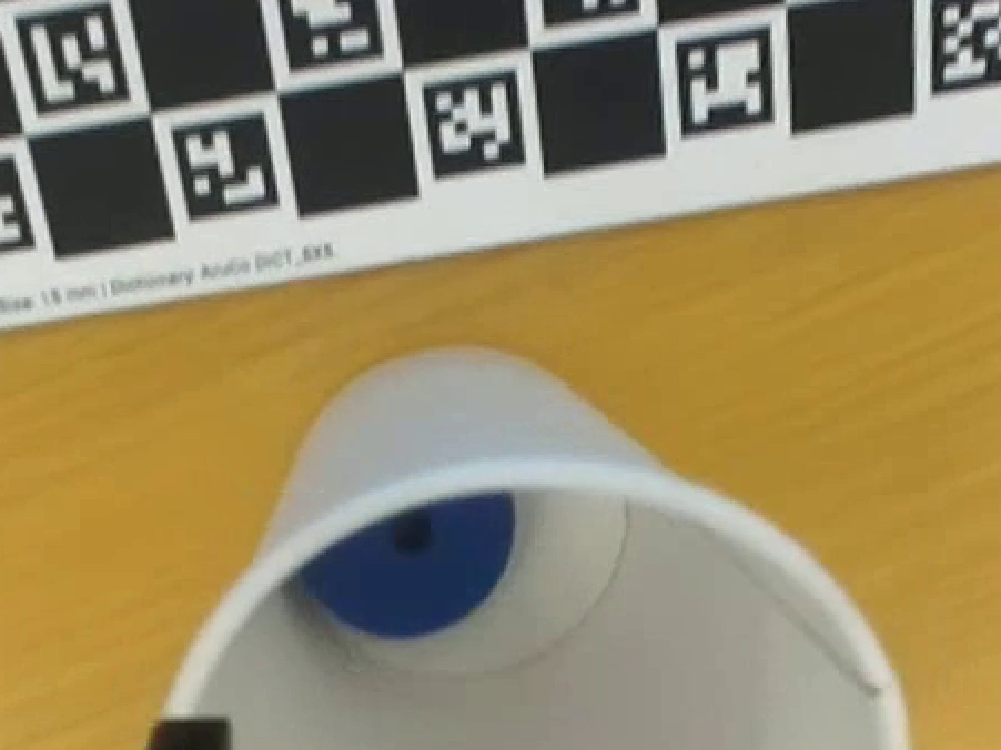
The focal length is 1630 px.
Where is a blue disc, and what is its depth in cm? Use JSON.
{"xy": [413, 571], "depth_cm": 29.3}
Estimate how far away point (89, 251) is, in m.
0.265
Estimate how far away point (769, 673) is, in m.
0.235
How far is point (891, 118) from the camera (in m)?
0.261
